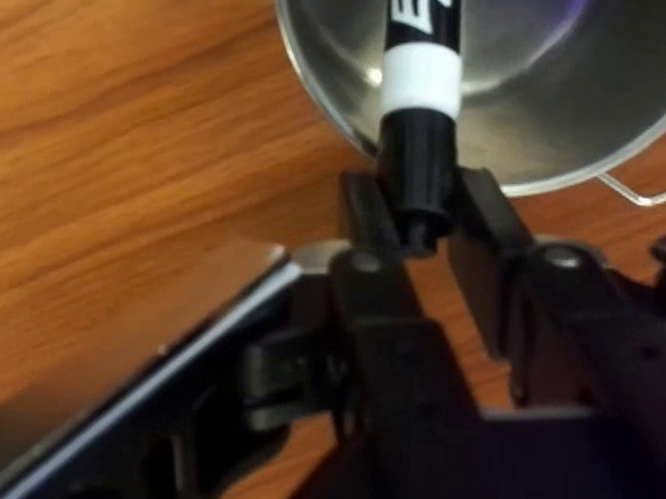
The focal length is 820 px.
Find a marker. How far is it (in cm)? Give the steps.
Pixel: (421, 90)
Opposite edges: (387, 10), (461, 13)
Span in pixels = sqrt((461 - 387)^2 + (13 - 10)^2) = 74 px
True span ≈ 1.6 cm
Depth = focal length * true span / span in pixels = 820 * 1.6 / 74 = 17.7 cm
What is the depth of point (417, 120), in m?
0.165
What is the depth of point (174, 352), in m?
0.104
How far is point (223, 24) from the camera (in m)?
0.245
